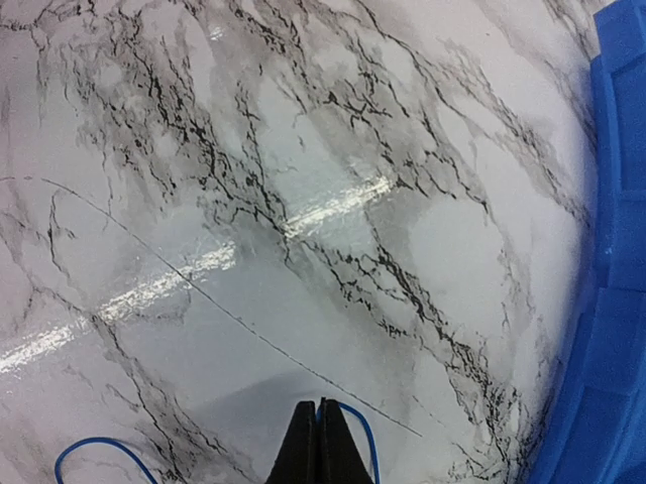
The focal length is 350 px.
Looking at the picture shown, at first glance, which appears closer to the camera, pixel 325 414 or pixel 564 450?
pixel 325 414

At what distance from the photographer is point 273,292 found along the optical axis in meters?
0.12

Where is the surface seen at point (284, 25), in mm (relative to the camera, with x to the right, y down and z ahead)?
(-12, -87, 123)

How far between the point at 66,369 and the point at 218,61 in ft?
0.44

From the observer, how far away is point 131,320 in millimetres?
112

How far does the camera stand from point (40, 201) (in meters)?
0.11

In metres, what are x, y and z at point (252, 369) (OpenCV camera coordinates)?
(-0.022, 0.047, 0.119)

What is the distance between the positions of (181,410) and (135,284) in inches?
1.97

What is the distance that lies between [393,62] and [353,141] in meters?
0.04

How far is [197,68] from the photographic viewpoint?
4.63 inches

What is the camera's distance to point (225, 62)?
0.12 meters

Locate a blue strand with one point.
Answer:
[363,418]

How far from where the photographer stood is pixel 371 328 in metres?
0.13

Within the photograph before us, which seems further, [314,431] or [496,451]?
[496,451]

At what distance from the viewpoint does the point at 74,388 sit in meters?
0.11

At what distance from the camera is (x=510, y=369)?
0.448 feet

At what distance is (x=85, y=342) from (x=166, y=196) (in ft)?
0.21
